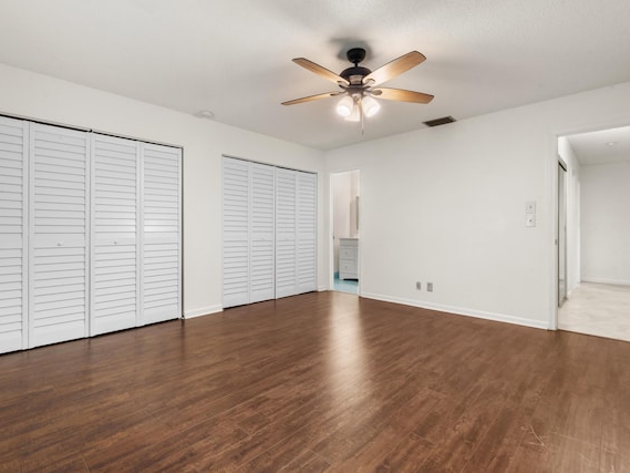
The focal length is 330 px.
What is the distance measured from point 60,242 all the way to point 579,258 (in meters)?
8.88

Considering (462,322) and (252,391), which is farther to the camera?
(462,322)

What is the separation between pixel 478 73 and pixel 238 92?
2.33 metres

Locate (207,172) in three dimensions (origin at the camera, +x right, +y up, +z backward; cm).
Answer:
(-141, 84, -431)

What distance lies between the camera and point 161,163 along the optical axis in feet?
12.8

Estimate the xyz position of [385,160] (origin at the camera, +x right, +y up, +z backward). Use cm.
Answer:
(110, 119, -511)

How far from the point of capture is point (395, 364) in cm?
266

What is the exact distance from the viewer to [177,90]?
3.38 meters

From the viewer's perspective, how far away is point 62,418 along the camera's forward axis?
1.91 meters

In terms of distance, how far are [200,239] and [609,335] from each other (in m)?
4.69

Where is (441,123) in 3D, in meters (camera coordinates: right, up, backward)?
(1.67, 1.50, -4.37)

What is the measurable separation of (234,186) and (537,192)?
377cm

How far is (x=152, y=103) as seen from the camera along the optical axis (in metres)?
3.75

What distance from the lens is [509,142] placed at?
12.8 ft

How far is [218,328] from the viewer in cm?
368

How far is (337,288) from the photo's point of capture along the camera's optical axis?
6.24 m

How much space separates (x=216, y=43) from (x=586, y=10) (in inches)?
99.7

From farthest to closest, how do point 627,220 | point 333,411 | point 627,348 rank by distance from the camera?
point 627,220, point 627,348, point 333,411

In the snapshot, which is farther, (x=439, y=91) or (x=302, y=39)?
(x=439, y=91)

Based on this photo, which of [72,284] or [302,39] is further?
[72,284]

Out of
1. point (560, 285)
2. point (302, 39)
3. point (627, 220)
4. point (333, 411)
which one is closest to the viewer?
point (333, 411)

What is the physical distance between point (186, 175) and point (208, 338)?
79.5 inches

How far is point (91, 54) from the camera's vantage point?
269 cm
